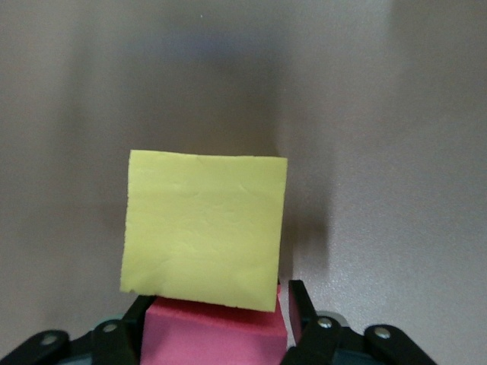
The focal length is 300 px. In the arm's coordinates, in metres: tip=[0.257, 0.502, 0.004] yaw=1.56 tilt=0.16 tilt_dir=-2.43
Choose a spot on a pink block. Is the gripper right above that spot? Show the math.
Pink block: pixel (186, 332)
Where the gripper would land: (225, 290)
Error right in the picture ≈ -0.007 m
Error up in the picture ≈ 0.000 m
Picture right, in the arm's axes = (cos(yaw), sin(yaw)) = (cos(1.56), sin(1.56)) = (0.011, 1.000)
Picture up, in the arm's axes = (-sin(yaw), cos(yaw)) = (-1.000, 0.011)
Move = error right × picture right + error up × picture up = -0.007 × (0.011, 1.000) + 0.000 × (-1.000, 0.011) = (0.000, -0.007) m
New position = tip + move = (0.257, 0.502) + (0.000, -0.007) = (0.257, 0.495) m
Length of the move = √(0.000² + (-0.007)²) = 0.007 m
Lined up (within 0.02 m)? 0.007 < 0.02, so yes
